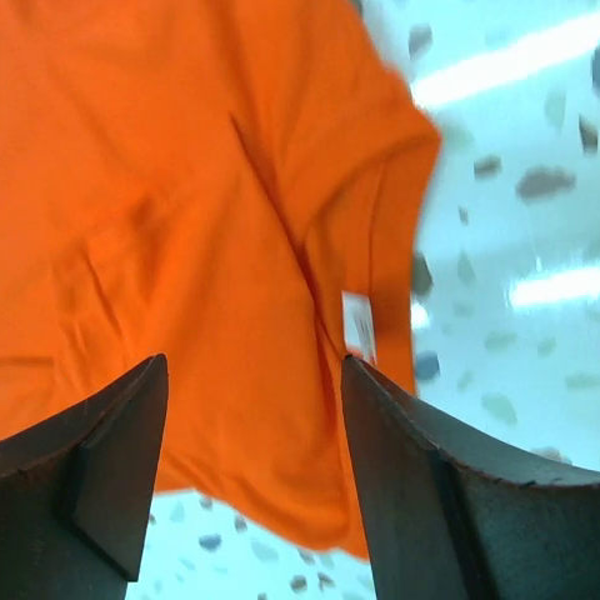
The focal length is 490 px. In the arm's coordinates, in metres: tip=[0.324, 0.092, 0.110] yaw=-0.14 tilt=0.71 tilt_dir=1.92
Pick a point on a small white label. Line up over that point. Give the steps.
Small white label: at (356, 309)
Spot straight below the gripper: (326, 298)
Error right in the image: about 0.014 m
Error up in the image: about -0.004 m
Image right, in the arm's axes = (cos(yaw), sin(yaw)) = (cos(-0.14), sin(-0.14)) = (0.990, -0.140)
Image up, in the arm's axes = (-sin(yaw), cos(yaw)) = (0.140, 0.990)
Move = error right * image right + error up * image up = 0.014 * (0.990, -0.140) + (-0.004) * (0.140, 0.990) = (0.013, -0.006) m
Target = tip + move = (0.324, 0.092) + (0.013, -0.006) = (0.337, 0.086) m
Distance to move = sqrt(0.013^2 + (-0.006)^2) = 0.014 m
Lined up before the move (within 0.02 m)? 0.014 < 0.02, so yes
